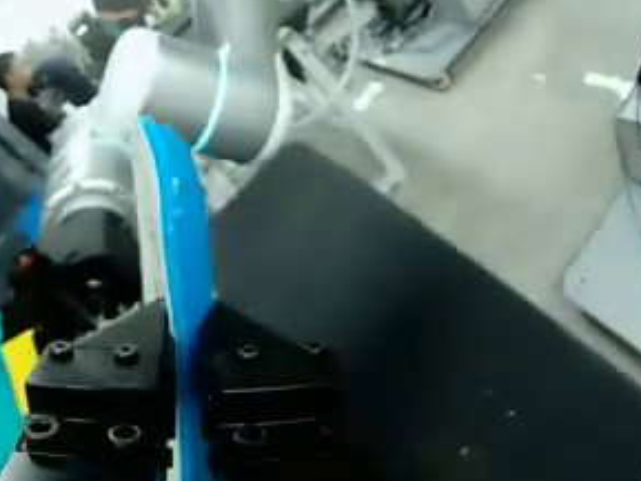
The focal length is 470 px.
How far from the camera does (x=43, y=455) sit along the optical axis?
0.064 meters

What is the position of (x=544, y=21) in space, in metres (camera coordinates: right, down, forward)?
(0.963, -0.786, 1.597)

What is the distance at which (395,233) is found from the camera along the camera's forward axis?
49.6cm

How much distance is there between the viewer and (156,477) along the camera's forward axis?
6.8 centimetres

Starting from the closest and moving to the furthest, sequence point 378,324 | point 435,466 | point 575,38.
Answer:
point 435,466, point 378,324, point 575,38

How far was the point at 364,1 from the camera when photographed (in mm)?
2800

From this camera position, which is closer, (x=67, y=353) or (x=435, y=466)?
(x=67, y=353)

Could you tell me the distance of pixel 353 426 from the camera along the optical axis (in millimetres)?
385

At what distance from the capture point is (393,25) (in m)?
2.188

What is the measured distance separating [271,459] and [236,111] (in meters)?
0.353

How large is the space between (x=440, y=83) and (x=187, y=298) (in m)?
1.869

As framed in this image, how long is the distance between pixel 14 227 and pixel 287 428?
166.9 centimetres

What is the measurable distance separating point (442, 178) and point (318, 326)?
1178 millimetres

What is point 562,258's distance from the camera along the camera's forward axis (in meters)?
1.108

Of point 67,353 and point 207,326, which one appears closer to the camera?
point 67,353

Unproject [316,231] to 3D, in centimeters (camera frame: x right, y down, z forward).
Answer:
(-0.5, -1.1, 57.9)

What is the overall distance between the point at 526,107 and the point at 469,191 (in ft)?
1.207

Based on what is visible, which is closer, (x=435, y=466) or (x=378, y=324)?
(x=435, y=466)

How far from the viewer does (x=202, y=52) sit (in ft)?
1.203

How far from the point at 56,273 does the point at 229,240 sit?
0.434 meters

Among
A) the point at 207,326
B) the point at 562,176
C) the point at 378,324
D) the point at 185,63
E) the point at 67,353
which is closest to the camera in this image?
the point at 67,353

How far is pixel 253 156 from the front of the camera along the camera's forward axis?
42.2 cm

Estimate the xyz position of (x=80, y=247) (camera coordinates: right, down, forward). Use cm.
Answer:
(-15.8, 0.9, 28.5)
